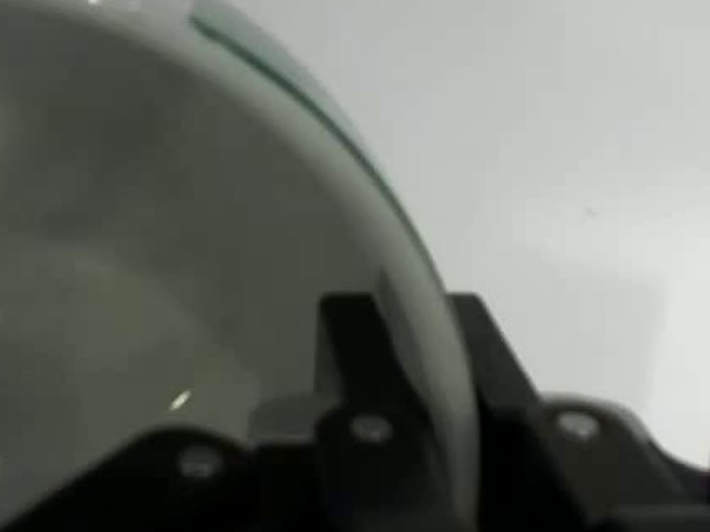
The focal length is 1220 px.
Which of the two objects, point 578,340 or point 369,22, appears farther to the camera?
point 578,340

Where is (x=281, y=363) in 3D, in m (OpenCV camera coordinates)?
(-0.013, 0.016, 0.205)

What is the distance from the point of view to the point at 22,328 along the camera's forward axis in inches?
8.28

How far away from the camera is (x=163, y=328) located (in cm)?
21.5

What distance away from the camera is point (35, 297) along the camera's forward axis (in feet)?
0.689

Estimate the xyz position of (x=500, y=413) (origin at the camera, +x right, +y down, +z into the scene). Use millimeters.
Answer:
(16, 16, 139)

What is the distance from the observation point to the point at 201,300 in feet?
0.698

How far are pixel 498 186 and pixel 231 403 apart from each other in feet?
0.209

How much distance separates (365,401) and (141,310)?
3.45 inches

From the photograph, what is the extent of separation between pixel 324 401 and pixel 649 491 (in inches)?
1.69

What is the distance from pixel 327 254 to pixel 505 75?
56 millimetres

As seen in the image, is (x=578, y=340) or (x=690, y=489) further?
(x=578, y=340)

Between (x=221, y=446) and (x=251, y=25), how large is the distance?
0.106 m

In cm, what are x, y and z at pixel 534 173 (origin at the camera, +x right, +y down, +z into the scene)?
(3.2, -1.7, 23.1)

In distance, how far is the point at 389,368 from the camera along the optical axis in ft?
0.480

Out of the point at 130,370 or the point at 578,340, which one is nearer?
the point at 130,370

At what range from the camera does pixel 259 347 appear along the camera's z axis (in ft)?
0.687

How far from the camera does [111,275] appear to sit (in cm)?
21.2

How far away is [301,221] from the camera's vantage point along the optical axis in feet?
0.638

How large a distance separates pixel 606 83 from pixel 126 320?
0.314 feet

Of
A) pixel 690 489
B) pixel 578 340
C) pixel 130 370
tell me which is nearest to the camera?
pixel 690 489

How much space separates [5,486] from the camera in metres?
0.209

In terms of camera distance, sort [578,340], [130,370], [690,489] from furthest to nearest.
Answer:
[578,340], [130,370], [690,489]
